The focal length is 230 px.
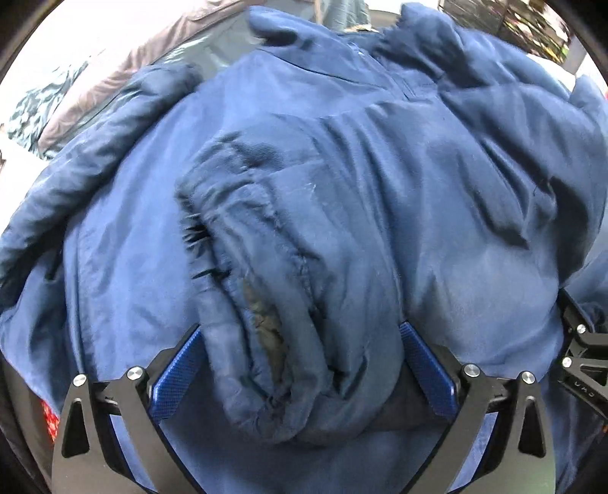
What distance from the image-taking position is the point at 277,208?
77 millimetres

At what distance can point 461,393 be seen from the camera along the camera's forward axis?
53 millimetres

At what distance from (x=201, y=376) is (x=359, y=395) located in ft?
0.213

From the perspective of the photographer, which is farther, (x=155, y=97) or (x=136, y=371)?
(x=155, y=97)

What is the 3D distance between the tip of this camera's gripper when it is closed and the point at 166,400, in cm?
8.7

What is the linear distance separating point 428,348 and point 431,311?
0.66 inches

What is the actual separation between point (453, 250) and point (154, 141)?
180 mm

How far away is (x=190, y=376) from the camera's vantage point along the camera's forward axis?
0.254ft

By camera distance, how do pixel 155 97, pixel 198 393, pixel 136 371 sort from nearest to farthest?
pixel 136 371 < pixel 198 393 < pixel 155 97

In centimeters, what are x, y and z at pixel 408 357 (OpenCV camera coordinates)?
(4.2, 4.0, 8.0)

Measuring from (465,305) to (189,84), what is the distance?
218 mm

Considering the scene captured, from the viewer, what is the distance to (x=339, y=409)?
66 millimetres

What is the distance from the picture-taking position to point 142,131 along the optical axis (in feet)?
0.408

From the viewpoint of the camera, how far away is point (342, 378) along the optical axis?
70mm

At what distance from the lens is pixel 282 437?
0.062 m

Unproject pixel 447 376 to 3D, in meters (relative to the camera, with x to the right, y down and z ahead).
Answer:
(0.048, 0.040, 0.059)

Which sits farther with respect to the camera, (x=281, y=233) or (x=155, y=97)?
(x=155, y=97)

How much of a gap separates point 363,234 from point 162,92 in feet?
0.567

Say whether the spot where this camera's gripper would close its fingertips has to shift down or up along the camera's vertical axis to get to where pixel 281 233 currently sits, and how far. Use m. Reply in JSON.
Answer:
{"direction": "up", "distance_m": 0.042}

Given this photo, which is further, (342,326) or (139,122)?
(139,122)

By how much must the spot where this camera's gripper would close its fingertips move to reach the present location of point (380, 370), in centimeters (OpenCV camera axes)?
(2.8, 0.5, -5.9)

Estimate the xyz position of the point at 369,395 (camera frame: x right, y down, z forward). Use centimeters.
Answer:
(2.3, 4.8, 6.8)

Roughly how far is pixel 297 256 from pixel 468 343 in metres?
0.082

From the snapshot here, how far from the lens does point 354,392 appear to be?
6.8 centimetres

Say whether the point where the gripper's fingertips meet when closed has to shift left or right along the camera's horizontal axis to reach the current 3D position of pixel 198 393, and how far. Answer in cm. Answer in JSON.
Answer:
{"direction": "left", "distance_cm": 4.5}

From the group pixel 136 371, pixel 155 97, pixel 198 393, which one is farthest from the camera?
pixel 155 97

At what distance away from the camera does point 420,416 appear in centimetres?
7.0
